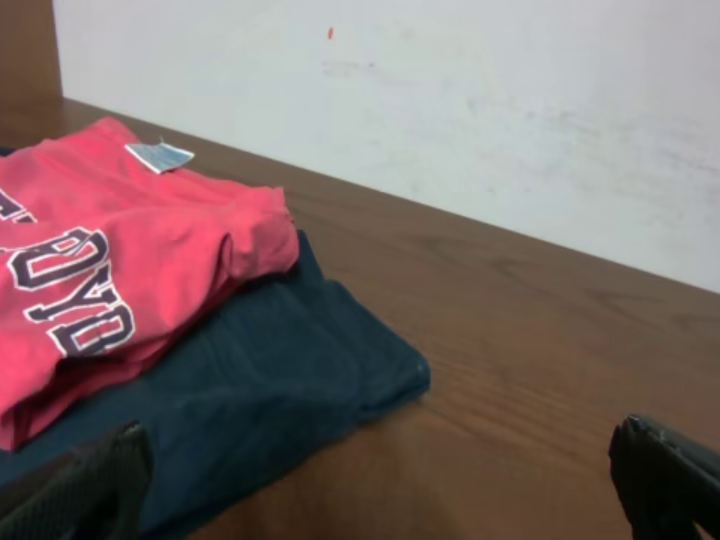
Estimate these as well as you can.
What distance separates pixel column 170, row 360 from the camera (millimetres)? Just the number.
258

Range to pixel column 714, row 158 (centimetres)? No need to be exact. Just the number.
51

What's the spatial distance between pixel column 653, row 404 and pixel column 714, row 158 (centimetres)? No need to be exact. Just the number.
30

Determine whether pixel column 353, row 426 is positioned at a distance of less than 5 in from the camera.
no

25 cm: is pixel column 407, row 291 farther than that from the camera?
yes

